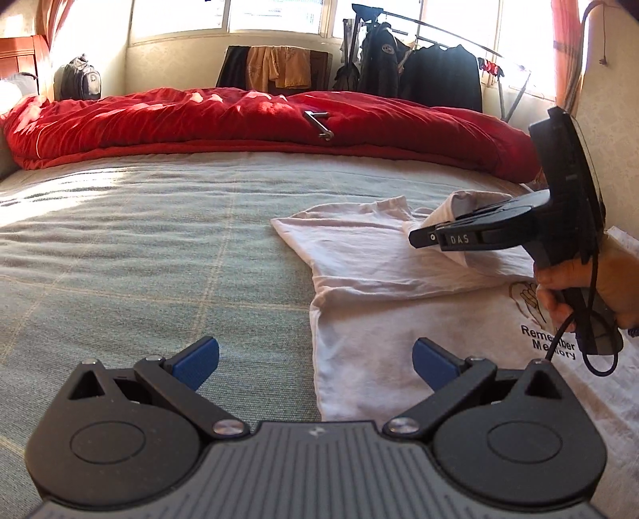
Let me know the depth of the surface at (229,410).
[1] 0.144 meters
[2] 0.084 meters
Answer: [1] 0.144 meters
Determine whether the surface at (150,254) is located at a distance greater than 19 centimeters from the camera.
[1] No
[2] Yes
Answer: [2] Yes
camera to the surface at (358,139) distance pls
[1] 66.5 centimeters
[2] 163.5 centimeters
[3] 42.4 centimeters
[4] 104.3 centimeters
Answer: [1] 66.5 centimeters
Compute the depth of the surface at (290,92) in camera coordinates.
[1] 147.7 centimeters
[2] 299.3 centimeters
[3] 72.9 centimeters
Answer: [1] 147.7 centimeters
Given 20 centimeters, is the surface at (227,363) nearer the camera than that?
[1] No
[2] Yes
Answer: [2] Yes
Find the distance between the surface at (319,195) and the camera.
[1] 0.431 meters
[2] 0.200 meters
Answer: [1] 0.431 meters
